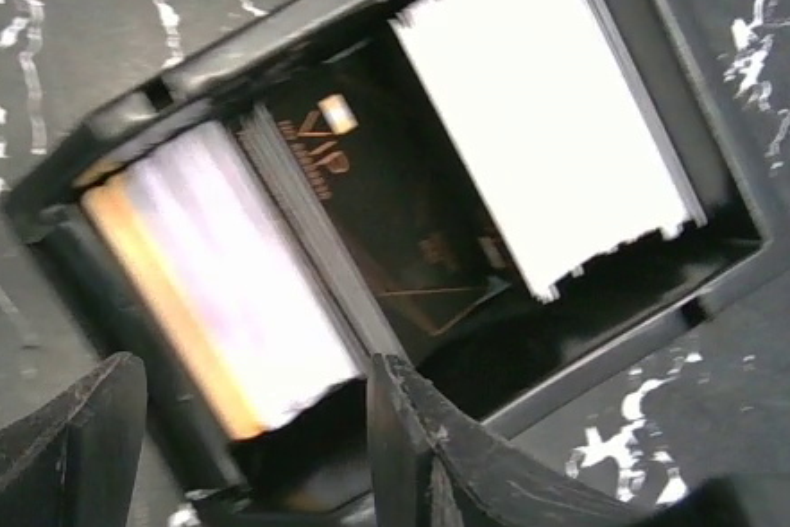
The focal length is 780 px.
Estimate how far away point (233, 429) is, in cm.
22.6
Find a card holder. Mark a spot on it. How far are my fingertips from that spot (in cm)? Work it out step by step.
Where the fingertips would meet: at (250, 371), depth ≈ 14.9 cm
Card holder: at (298, 207), depth ≈ 22.2 cm
Ahead = object depth - fingertip depth = 22.2 - 14.9 = 7.3 cm
Right of the fingertips ≈ 1.0 cm
Down from the fingertips ≈ -3.8 cm
Distance = √(ahead² + right² + down²) = √(7.3² + 1.0² + (-3.8)²) = 8.3 cm
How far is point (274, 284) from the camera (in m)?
0.222
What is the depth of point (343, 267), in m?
0.226
